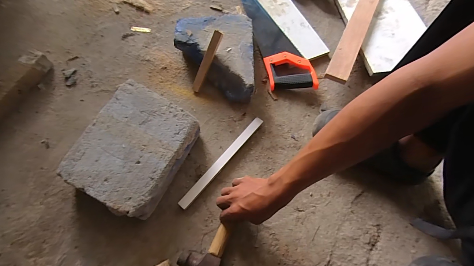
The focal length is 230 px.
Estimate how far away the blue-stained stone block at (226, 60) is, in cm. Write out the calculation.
Endpoints: (231, 14), (231, 101)
Actual span ≈ 23.1 cm
Apparent span = 101 − 14 = 87 px
Distance from the camera = focal length × actual span ÷ apparent span = 230 × 23.1 ÷ 87 = 61.1 cm
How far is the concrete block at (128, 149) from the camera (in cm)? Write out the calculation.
Endpoints: (165, 98), (98, 200)
Actual span ≈ 27.0 cm
Apparent span = √((165 − 98)² + (200 − 98)²) = 122 px
Distance from the camera = focal length × actual span ÷ apparent span = 230 × 27.0 ÷ 122 = 50.9 cm
